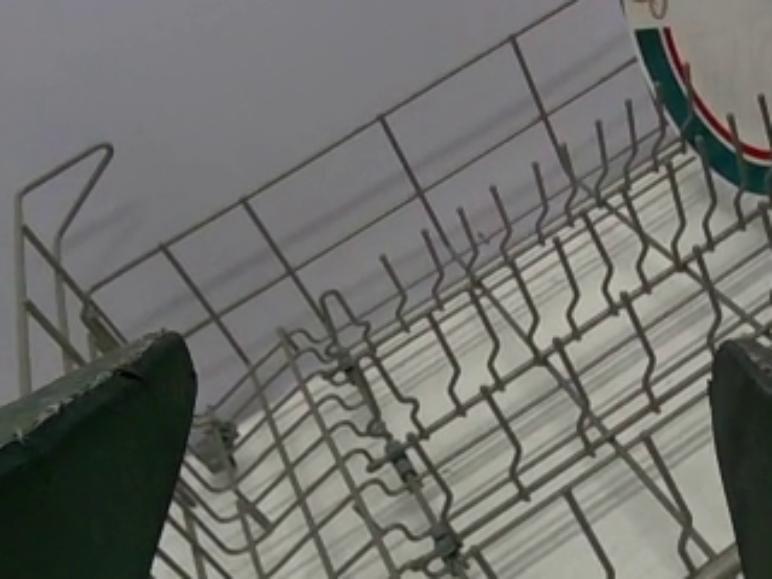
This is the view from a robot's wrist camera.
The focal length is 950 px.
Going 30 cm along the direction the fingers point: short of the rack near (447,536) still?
No.
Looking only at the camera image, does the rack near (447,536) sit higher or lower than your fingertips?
Lower.
